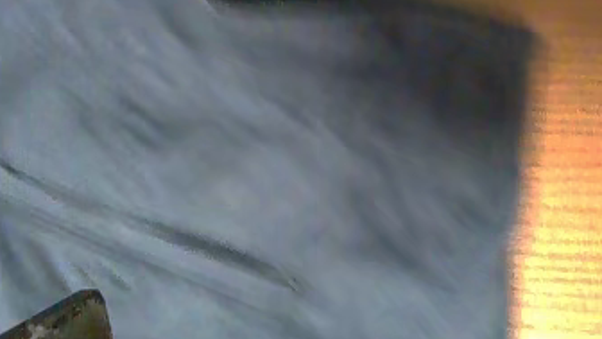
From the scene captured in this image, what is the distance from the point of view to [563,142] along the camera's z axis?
19.9 cm

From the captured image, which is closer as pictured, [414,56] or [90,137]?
[414,56]

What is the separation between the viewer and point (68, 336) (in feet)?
0.294

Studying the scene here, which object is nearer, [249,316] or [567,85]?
[567,85]

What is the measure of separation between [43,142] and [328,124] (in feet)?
0.366

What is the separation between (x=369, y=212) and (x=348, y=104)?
4.0cm

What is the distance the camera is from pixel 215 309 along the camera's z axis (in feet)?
0.747

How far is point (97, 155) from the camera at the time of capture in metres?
0.233

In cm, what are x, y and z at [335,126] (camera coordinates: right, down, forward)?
(1.3, -1.6, 21.5)

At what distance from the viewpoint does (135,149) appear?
0.230 m

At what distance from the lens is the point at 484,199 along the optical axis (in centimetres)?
20.6

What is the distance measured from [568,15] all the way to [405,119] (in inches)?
2.75

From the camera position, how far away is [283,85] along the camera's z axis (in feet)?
0.714

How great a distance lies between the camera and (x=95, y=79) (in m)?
0.232

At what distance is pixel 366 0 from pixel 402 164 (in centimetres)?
6.2

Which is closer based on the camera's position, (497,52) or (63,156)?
(497,52)

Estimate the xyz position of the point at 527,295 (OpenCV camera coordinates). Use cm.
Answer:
(8.2, 4.5, 20.5)

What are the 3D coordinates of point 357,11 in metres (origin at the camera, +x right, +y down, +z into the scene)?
(0.021, -0.058, 0.211)

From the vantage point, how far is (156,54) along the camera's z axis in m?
0.226

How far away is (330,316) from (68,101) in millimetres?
129

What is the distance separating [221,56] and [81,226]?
0.278ft
